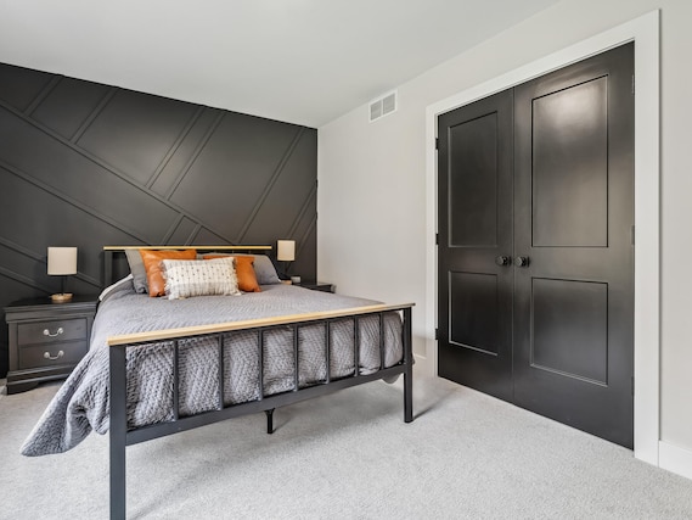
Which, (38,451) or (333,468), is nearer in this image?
(38,451)

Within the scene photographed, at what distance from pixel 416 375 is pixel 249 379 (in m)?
1.82

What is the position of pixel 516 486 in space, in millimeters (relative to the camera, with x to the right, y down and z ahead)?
(738, 984, 1713)

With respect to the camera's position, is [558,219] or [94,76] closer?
[558,219]

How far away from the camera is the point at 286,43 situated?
2.70m

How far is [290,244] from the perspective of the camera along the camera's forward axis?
163 inches

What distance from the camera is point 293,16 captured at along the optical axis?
7.85 feet

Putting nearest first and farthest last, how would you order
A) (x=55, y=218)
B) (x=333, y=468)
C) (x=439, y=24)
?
(x=333, y=468)
(x=439, y=24)
(x=55, y=218)

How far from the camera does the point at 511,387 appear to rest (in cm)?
262

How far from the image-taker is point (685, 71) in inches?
72.4

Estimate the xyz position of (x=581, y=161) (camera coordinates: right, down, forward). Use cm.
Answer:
(133, -56, 224)

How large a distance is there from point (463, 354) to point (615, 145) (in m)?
1.65

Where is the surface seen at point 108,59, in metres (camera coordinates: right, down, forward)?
(-1.81, -1.53, 2.86)

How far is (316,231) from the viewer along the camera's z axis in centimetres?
463

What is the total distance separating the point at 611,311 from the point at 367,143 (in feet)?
8.32

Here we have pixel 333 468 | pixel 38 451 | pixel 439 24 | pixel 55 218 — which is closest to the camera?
pixel 38 451

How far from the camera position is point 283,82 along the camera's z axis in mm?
3335

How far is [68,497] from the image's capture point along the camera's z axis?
5.10ft

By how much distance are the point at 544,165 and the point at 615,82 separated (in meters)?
0.52

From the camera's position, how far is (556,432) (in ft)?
7.33

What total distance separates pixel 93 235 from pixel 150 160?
85 cm

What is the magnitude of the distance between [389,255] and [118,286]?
230cm

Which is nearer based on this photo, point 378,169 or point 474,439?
point 474,439
